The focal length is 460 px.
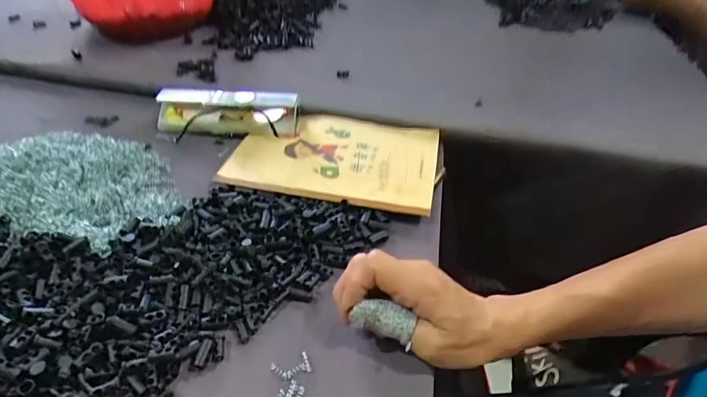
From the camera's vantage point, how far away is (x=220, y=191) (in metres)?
0.437

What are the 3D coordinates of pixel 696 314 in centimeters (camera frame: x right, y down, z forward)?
(24.4, 8.2, 32.9)

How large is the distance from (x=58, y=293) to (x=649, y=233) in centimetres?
72.5

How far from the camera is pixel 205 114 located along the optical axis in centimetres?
52.6

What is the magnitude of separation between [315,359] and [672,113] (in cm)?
114.1

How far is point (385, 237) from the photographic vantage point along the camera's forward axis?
40.5 cm

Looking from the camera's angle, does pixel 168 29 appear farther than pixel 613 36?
No

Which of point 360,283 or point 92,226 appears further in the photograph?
point 92,226

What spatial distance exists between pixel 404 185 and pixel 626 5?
761mm

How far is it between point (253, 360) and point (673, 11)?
1113mm

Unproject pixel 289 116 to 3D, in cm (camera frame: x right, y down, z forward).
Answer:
(-7.2, -9.2, 51.8)

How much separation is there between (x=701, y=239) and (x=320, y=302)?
29.0 cm

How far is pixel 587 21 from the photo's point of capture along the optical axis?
84.5 cm

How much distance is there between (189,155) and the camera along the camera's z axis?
49.3 cm

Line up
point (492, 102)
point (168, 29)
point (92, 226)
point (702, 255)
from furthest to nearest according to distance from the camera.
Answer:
1. point (492, 102)
2. point (168, 29)
3. point (92, 226)
4. point (702, 255)

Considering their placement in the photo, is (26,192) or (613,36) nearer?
(26,192)

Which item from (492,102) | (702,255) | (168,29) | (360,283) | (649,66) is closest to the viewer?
(360,283)

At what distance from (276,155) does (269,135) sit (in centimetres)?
3.9

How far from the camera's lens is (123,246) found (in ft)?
1.187

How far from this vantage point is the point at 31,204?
393 mm

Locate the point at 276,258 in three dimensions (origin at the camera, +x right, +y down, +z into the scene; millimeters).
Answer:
(-62, 48, 372)

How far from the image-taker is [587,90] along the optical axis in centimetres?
96.3

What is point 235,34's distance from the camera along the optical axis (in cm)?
68.5
